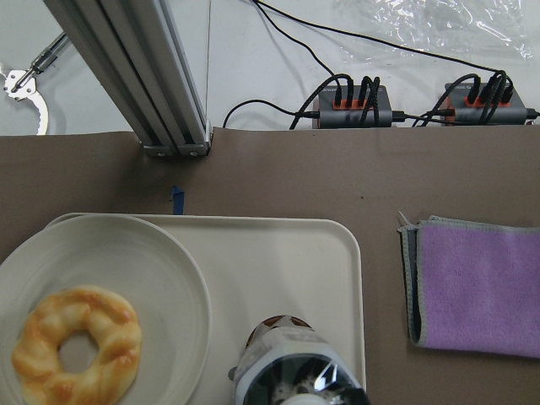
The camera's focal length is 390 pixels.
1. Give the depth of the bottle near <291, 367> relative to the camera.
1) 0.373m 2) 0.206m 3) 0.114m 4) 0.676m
2)
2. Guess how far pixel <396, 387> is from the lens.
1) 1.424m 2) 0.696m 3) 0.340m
3)
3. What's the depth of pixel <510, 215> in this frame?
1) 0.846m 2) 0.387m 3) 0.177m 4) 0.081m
2)
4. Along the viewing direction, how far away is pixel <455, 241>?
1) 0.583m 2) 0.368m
2)
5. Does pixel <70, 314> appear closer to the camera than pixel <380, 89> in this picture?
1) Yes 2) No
1)
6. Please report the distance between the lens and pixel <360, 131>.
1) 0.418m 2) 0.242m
1)
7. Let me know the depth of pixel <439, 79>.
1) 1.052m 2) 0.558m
2)
